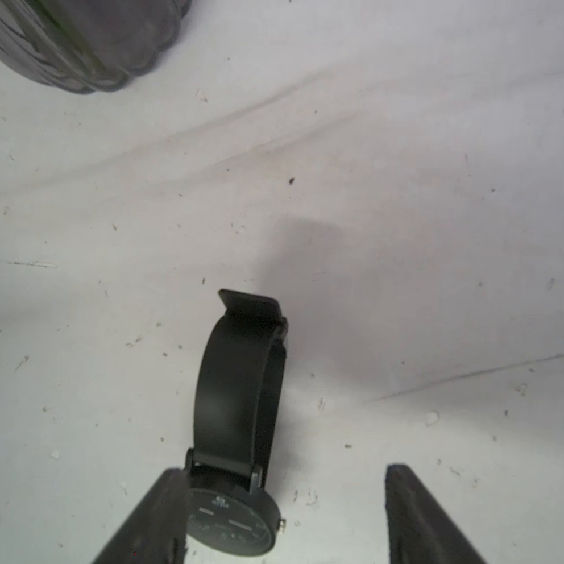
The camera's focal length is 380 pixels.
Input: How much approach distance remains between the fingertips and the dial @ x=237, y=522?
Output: 17 mm
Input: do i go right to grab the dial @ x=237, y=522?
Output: Nope
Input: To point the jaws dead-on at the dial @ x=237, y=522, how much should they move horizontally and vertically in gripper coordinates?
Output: Left 15 mm, down 40 mm
